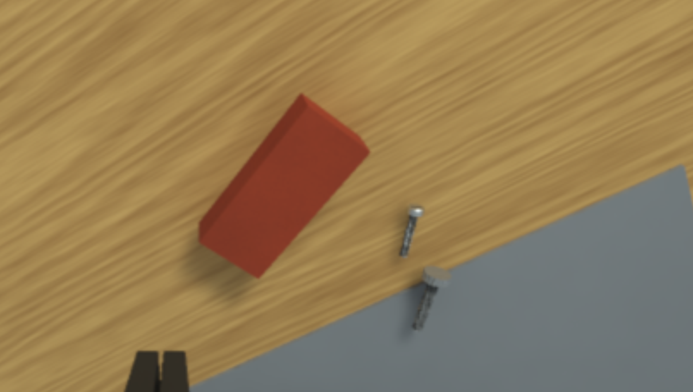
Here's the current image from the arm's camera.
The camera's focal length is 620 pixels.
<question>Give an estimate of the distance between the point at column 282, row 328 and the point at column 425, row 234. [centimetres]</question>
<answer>about 6.2 centimetres</answer>
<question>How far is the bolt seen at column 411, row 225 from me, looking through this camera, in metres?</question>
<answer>about 0.220 metres</answer>
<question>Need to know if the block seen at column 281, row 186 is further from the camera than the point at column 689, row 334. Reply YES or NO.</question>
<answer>NO</answer>
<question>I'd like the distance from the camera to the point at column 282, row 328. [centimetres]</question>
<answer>about 23.3 centimetres</answer>
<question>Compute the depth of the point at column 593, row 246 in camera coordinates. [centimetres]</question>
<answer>about 24.2 centimetres</answer>
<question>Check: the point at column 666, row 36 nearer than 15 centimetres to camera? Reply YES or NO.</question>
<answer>NO</answer>
